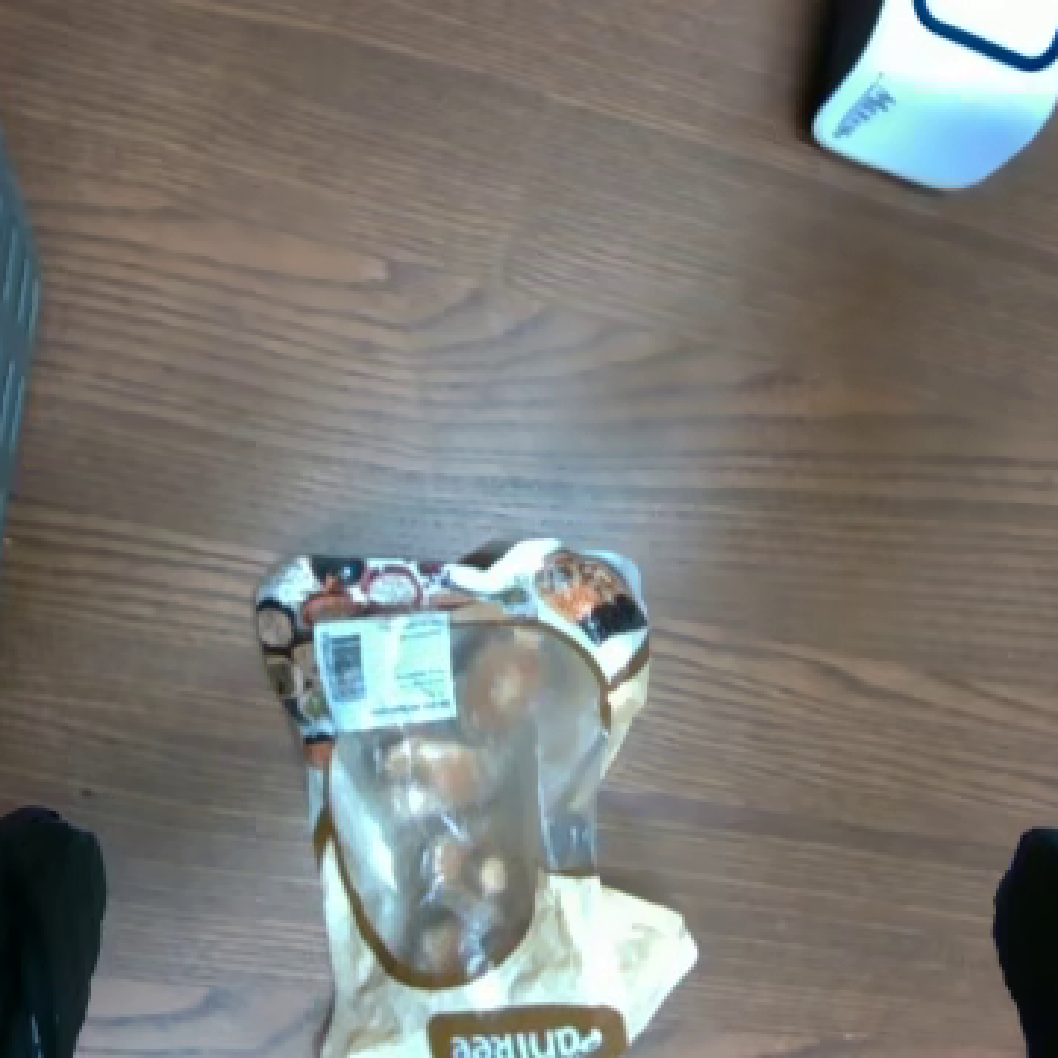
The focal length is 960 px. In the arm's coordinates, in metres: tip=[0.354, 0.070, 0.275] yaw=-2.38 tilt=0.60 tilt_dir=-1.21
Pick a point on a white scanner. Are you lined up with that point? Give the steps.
White scanner: at (944, 69)
Spot straight below the gripper: (353, 689)
Gap right in the picture ≈ 0.224 m
Gap up in the picture ≈ 0.247 m
Picture right, in the arm's axes = (cos(yaw), sin(yaw)) = (cos(-2.38), sin(-2.38)) = (-0.724, -0.690)
Picture up, in the arm's axes = (-sin(yaw), cos(yaw)) = (0.690, -0.724)
Move = gap right × picture right + gap up × picture up = 0.224 × (-0.724, -0.690) + 0.247 × (0.690, -0.724) = (0.008, -0.333) m
Goal = tip + move = (0.354, 0.070) + (0.008, -0.333) = (0.362, -0.263) m
Length of the move = √(0.008² + (-0.333)²) = 0.333 m
Lined up (within 0.02 m)? 0.333 ≥ 0.02, so no
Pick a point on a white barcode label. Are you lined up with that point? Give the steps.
White barcode label: at (383, 659)
Spot straight below the gripper: (353, 689)
Gap right in the picture ≈ 0.010 m
Gap up in the picture ≈ 0.010 m
Picture right, in the arm's axes = (cos(yaw), sin(yaw)) = (cos(-2.38), sin(-2.38)) = (-0.724, -0.690)
Picture up, in the arm's axes = (-sin(yaw), cos(yaw)) = (0.690, -0.724)
Move = gap right × picture right + gap up × picture up = 0.010 × (-0.724, -0.690) + 0.010 × (0.690, -0.724) = (0.000, -0.014) m
Goal = tip + move = (0.354, 0.070) + (0.000, -0.014) = (0.354, 0.056) m
Length of the move = √(0.000² + (-0.014)²) = 0.014 m
Lined up (within 0.02 m)? 0.014 < 0.02, so yes
